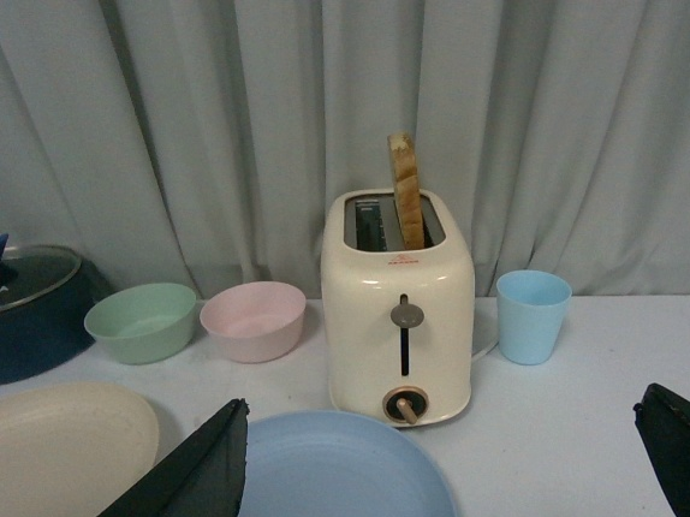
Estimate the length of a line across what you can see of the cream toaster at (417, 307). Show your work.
Real size ≈ 12.2 cm
Edge pixels: (323, 307), (473, 307)
Size in the image = 473 - 323 = 150 px
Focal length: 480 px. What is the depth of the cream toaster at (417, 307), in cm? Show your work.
Distance = focal length × real size / size in the image = 480 × 12.2 / 150 = 39.0 cm
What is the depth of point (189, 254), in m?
0.585
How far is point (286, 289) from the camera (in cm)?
59.1
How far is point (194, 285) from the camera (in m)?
0.614
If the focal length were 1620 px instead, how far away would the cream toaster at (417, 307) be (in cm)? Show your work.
Distance = focal length × real size / size in the image = 1620 × 12.2 / 150 = 131.8 cm
